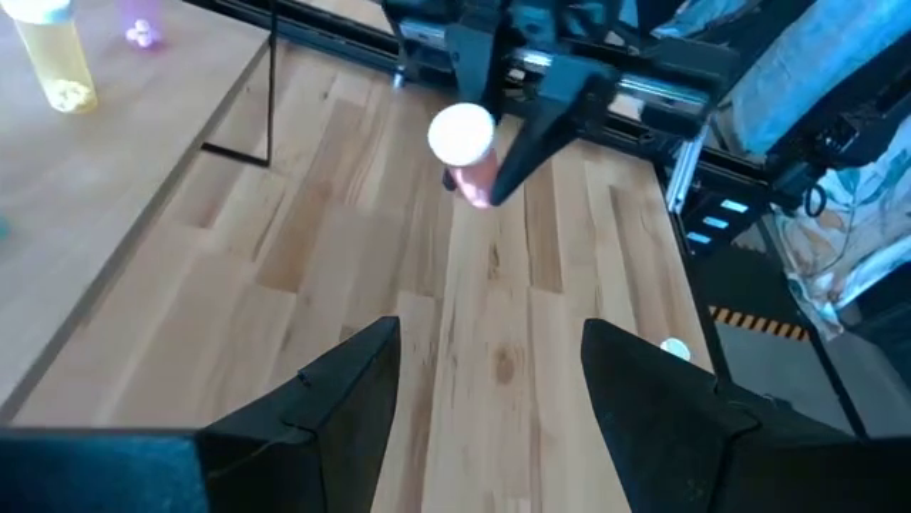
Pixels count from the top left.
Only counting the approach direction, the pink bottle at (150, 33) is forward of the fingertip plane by 24.8cm.
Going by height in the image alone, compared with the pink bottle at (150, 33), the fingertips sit lower.
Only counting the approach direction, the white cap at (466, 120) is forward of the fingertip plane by 10.4cm.
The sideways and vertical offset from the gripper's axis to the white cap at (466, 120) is 0.7cm left and 4.4cm up.
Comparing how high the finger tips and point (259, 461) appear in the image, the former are higher.
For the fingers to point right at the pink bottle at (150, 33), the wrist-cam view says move up.
